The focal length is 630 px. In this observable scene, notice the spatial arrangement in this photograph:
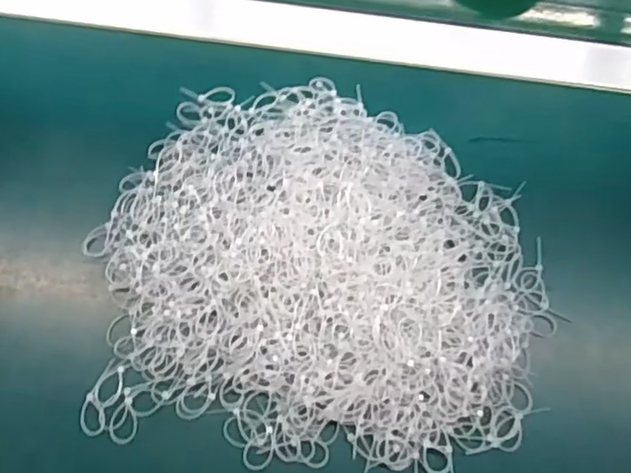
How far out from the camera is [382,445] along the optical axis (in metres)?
0.381

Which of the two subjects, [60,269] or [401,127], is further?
[401,127]

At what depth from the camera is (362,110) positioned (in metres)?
0.442

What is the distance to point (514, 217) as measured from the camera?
432 millimetres

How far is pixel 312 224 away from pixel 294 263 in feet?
0.087

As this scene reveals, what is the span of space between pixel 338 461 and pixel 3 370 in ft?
0.673

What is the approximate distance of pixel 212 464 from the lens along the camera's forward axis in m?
0.373

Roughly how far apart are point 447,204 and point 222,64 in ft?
0.627

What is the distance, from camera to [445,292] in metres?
0.395

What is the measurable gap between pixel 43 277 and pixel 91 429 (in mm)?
98

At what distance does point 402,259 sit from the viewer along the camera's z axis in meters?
0.391

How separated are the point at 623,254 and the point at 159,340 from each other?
11.89 inches

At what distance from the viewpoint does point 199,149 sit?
1.363 feet

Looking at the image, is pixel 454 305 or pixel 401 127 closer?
pixel 454 305

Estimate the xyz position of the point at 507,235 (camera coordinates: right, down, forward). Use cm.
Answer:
(12.4, -0.2, 42.5)

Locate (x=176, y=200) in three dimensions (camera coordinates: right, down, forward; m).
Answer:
(-0.091, -0.024, 0.401)

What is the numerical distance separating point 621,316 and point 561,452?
0.093 metres

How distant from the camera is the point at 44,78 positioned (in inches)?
17.13

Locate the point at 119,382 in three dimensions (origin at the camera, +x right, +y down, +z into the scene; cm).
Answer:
(-11.7, 8.6, 37.9)

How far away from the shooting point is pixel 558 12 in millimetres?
498
